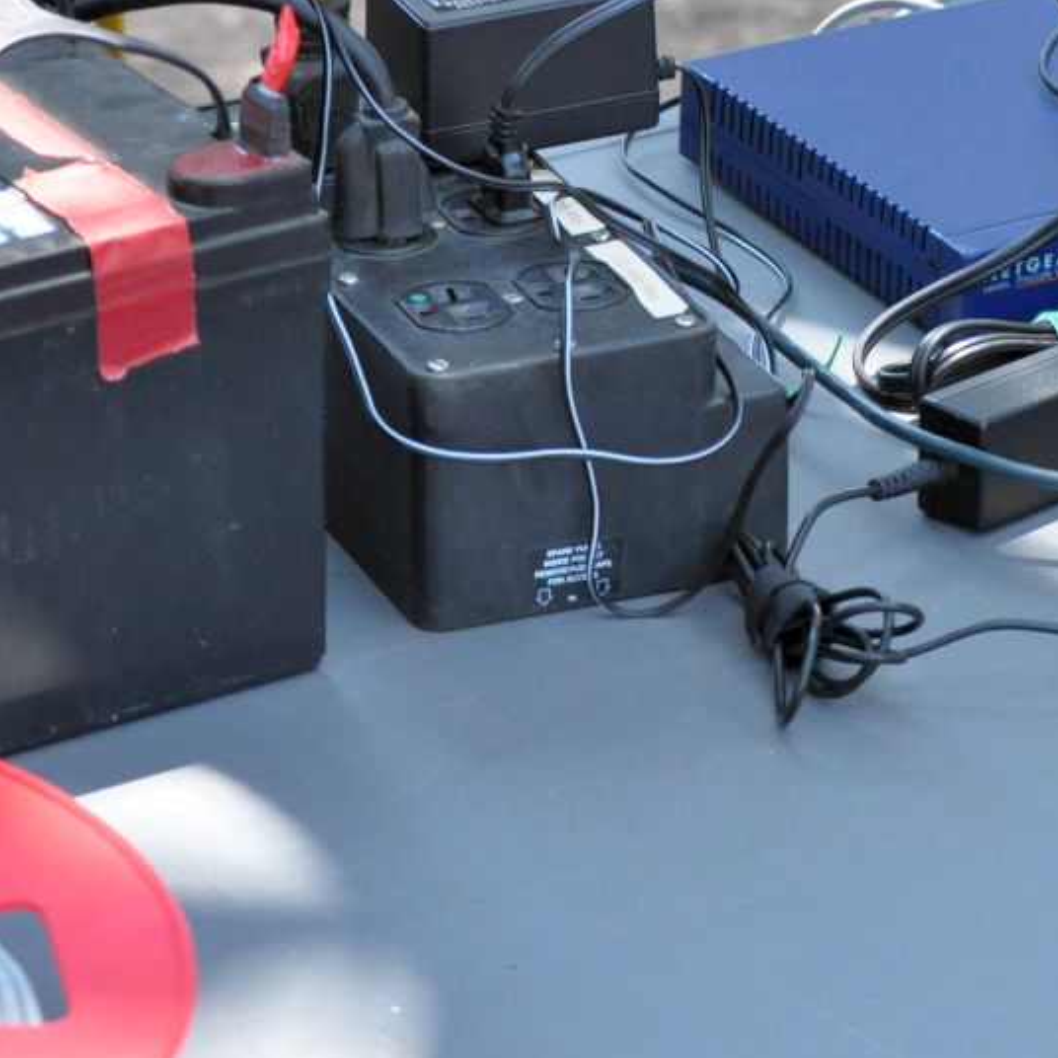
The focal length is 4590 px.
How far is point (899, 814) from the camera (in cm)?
134.6
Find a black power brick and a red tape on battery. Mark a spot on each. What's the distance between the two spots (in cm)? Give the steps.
Black power brick: at (510, 401), depth ≈ 140.4 cm
Red tape on battery: at (64, 188), depth ≈ 132.8 cm
Gap across the image ≈ 13.9 cm
Depth gap = 140.4 - 132.8 = 7.6 cm
Straight-line distance = √(gap across the image² + depth gap²) = √(13.9² + 7.6²) = 15.8 cm
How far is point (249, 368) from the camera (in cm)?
134.7
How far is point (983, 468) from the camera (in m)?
1.492
